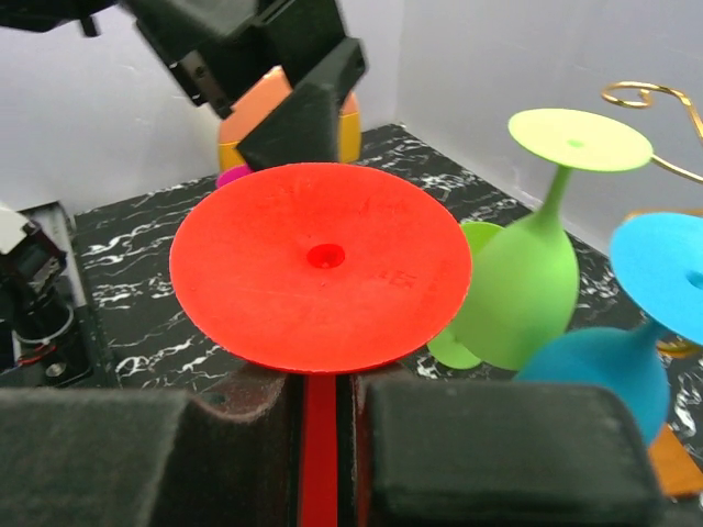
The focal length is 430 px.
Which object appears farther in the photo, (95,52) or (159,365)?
(95,52)

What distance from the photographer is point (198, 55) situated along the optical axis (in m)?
0.207

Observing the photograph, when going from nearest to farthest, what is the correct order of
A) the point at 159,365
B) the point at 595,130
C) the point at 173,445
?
the point at 173,445 → the point at 595,130 → the point at 159,365

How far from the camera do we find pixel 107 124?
2.392ft

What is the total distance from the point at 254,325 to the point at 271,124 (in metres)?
0.172

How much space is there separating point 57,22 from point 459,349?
0.493 meters

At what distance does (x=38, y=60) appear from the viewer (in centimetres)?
63.1

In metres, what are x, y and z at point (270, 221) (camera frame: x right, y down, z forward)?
(-0.022, -0.013, 0.118)

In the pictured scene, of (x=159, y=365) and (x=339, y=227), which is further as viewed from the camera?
(x=159, y=365)

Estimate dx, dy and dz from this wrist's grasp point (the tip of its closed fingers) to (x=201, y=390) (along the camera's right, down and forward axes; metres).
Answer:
(-0.167, 0.126, 0.351)

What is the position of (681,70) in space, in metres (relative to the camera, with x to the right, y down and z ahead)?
(0.426, -0.255, 0.553)

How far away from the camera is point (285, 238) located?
0.378 feet

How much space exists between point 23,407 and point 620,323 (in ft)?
2.229

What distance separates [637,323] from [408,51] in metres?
0.707

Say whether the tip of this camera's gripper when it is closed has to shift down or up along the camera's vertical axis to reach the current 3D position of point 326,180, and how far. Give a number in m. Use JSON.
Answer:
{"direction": "up", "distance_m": 0.042}

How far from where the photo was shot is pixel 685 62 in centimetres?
54.6

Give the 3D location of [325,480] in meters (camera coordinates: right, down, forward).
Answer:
(-0.006, 0.046, 0.093)

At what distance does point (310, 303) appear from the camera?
0.101 meters

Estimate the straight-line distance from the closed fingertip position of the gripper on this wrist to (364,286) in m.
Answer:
0.047

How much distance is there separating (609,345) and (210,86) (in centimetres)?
24.8

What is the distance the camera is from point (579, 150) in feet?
0.765

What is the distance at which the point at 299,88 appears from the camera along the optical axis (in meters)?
0.242

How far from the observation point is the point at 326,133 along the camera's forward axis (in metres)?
0.222

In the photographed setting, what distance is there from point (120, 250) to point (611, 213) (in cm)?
78.6

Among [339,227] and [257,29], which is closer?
[339,227]

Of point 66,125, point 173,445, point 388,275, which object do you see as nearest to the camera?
point 173,445

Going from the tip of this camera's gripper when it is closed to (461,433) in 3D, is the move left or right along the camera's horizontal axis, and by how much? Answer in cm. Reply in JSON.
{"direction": "right", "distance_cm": 1.6}
